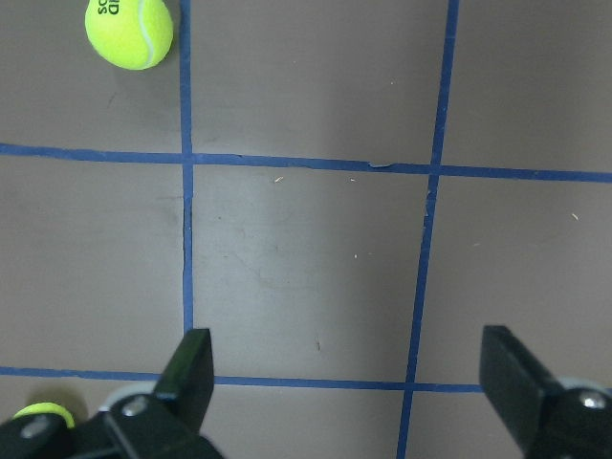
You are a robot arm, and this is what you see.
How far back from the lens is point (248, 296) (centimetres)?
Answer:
It's about 46.2 cm away.
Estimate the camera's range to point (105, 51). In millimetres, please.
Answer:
Looks like 355 mm.
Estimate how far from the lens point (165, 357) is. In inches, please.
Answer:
Close to 18.7 in.
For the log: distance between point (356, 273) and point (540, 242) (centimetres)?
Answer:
My estimate is 19.0 cm.
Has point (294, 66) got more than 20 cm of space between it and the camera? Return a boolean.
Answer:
True
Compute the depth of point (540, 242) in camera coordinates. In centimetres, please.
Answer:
It's roughly 45.4 cm from the lens.
